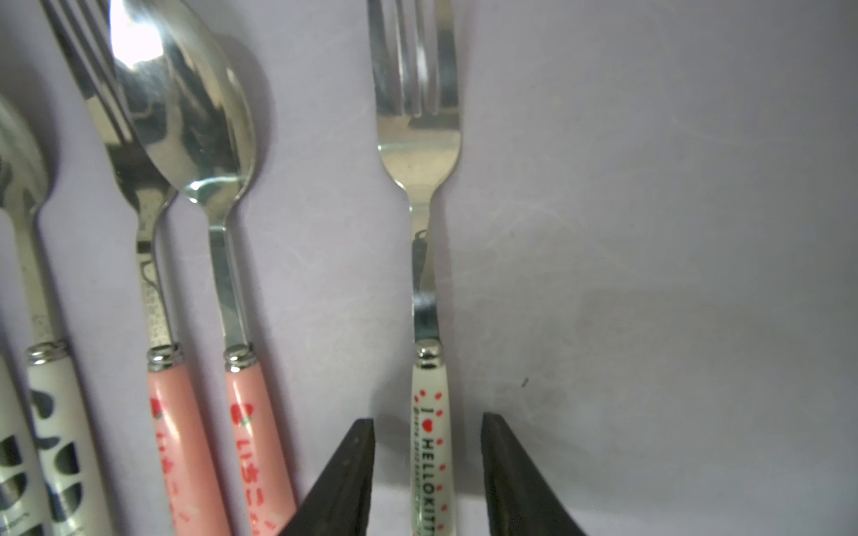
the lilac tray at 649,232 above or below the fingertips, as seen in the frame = above
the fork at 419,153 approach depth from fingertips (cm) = 3.0
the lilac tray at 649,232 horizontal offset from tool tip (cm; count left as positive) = -6.4
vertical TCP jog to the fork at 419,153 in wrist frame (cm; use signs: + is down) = -7.5
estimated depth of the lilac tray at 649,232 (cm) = 8.6
